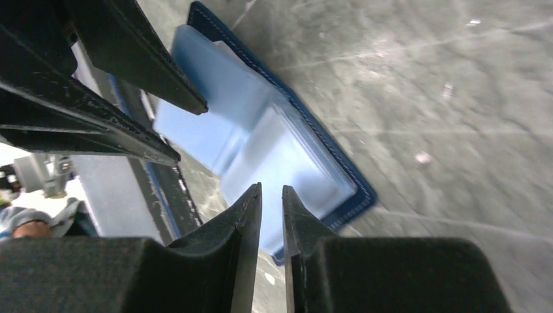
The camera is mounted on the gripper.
How far from the camera would you say pixel (351, 100) is? No need to be exact. -> 0.14 m
Where along the depth axis is pixel (496, 87), counting from the camera? No need to be exact. -> 0.10 m
If I drew a straight line from pixel (496, 87) to pixel (390, 57), how long would it be? No need to be exact. -> 0.04 m
Assess if pixel (411, 76) is at a larger distance from the camera than pixel (90, 143). Return a boolean. -> False
Work out which of pixel (323, 108) and pixel (390, 57) is closer to the camera. -> Pixel (390, 57)
